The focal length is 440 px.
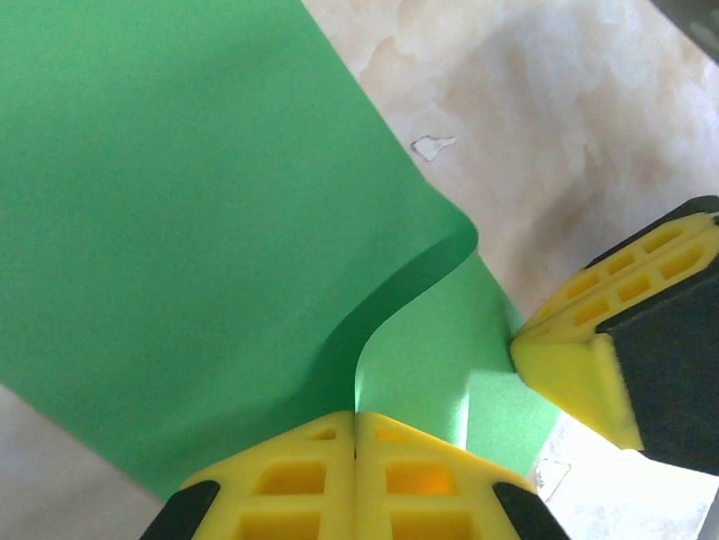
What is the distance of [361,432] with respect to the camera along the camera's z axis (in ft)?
0.26

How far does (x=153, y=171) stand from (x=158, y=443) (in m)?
0.05

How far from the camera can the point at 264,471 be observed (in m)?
0.07

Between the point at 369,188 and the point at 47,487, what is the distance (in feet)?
0.30

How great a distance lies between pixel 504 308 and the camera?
13.8cm

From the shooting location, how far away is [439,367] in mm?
123

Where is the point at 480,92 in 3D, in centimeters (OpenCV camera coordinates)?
(3.9, -5.5, 13.5)

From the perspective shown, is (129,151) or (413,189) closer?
(129,151)

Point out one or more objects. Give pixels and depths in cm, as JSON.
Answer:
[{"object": "paper", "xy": [169, 224], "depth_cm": 8.9}]

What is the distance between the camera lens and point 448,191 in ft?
0.42

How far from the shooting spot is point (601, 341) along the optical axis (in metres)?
0.10

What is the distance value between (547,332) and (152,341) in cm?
10.2

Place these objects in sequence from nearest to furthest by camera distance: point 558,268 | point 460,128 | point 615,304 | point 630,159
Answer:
point 615,304, point 460,128, point 558,268, point 630,159

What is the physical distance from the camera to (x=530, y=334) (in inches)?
5.15

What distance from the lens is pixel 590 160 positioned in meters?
0.16

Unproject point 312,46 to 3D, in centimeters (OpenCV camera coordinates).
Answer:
(-0.9, -5.5, 10.6)

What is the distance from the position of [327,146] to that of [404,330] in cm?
5.1
